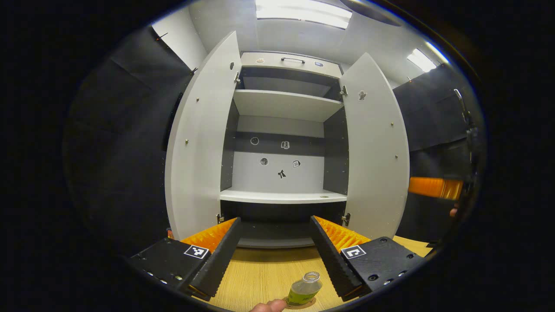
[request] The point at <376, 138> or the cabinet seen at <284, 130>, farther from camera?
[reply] The cabinet seen at <284, 130> lies farther out.
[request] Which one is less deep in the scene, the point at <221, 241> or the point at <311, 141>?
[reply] The point at <221, 241>.
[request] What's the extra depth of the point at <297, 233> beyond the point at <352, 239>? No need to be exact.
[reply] 0.40 m.
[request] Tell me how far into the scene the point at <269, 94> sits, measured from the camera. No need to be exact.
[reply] The point at <269, 94> sits about 0.49 m away.
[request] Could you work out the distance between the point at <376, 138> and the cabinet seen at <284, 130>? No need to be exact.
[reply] The distance is about 0.46 m.
